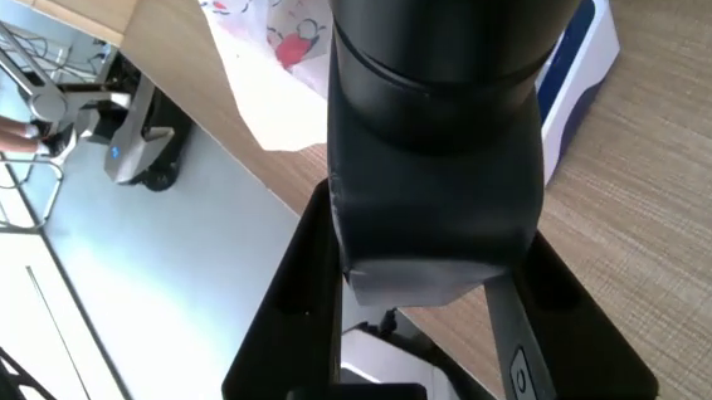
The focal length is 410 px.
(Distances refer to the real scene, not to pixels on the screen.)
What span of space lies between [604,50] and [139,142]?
166.4 cm

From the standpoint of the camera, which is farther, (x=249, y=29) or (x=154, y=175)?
(x=154, y=175)

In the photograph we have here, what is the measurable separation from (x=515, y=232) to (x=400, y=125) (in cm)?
2.9

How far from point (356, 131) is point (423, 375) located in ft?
2.873

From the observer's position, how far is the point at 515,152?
0.075m

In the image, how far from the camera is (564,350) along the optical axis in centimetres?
7.1

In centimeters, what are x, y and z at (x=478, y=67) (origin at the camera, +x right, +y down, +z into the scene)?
(1.7, -1.8, 5.6)

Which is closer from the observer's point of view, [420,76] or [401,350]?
[420,76]

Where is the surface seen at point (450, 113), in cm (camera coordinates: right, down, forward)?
(1.5, -1.4, 6.4)

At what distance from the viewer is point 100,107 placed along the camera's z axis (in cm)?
168.6

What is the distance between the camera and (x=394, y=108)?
0.066m

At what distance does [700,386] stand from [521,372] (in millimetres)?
211

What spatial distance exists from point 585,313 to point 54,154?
2.933 m

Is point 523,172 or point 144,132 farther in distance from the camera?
point 144,132

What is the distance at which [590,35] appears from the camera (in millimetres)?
216

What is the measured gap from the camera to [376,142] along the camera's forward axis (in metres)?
0.076

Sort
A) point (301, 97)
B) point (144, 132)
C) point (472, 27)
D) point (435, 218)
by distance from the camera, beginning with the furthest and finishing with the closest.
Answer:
point (144, 132)
point (301, 97)
point (435, 218)
point (472, 27)

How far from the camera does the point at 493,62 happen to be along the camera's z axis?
0.056 metres

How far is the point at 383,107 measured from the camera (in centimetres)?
6.7

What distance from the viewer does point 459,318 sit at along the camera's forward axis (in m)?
0.295

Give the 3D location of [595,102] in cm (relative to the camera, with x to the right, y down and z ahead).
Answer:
(15.2, -6.2, 25.4)

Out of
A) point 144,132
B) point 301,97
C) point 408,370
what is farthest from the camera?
point 144,132

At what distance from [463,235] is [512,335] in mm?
29
